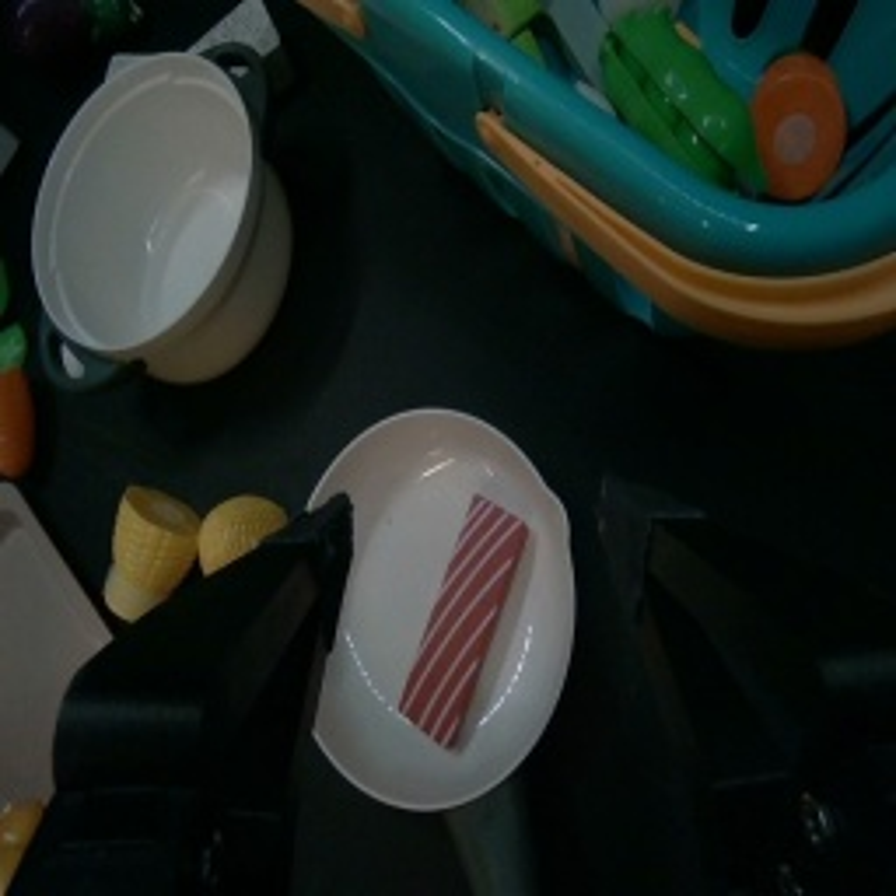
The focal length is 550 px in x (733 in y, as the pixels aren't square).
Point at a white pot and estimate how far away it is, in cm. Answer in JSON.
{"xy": [162, 236], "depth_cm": 31.3}
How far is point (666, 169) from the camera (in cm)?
11.9
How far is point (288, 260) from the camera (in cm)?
28.5
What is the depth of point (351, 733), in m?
0.228
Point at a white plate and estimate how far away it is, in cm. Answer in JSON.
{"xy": [411, 477], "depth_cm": 24.9}
